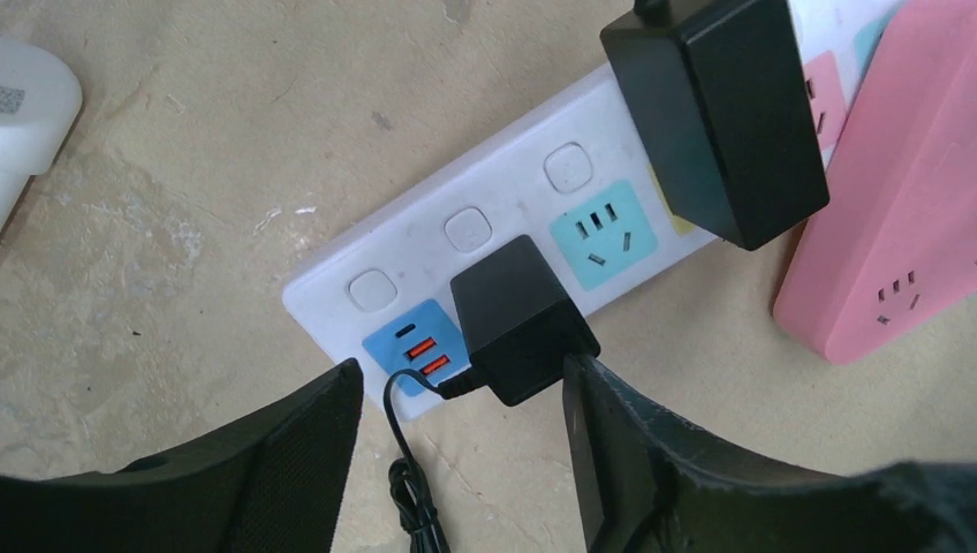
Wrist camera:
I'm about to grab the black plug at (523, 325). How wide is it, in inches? around 1.3 inches
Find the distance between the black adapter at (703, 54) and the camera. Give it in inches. around 4.8 inches
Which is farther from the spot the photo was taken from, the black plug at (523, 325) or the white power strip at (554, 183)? the white power strip
